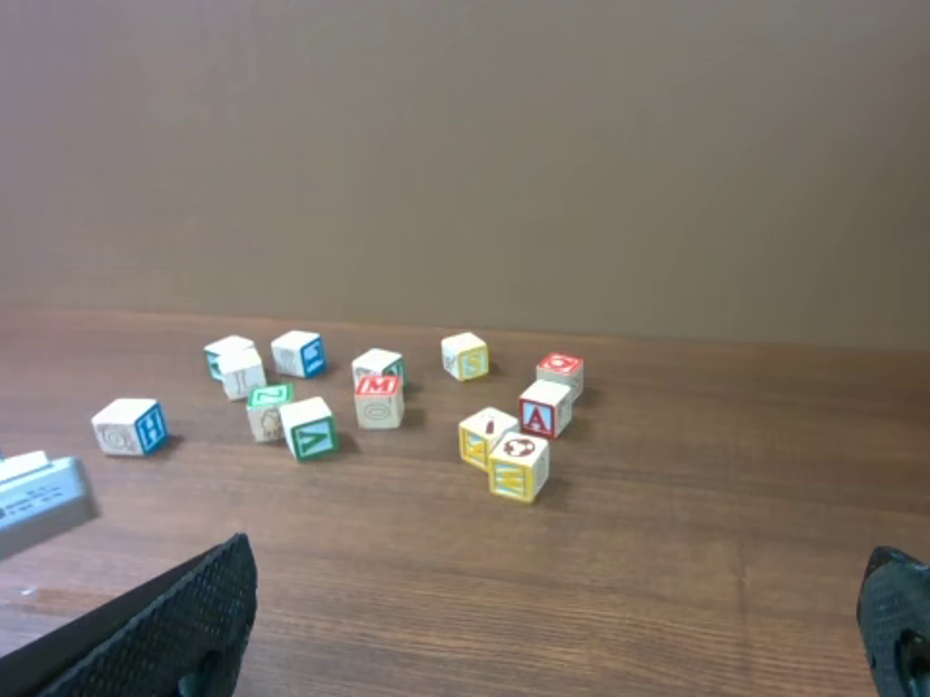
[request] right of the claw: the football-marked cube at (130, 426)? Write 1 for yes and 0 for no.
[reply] 0
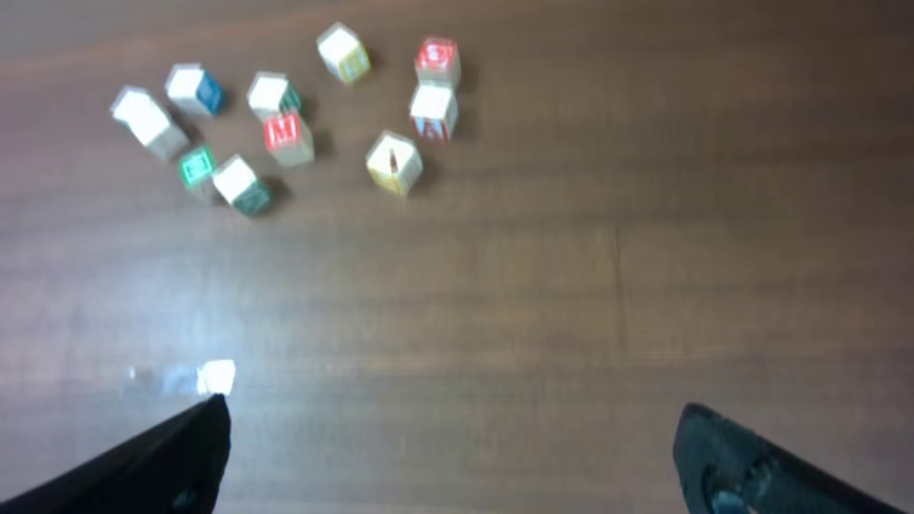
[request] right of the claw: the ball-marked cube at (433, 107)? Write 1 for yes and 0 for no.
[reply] 0
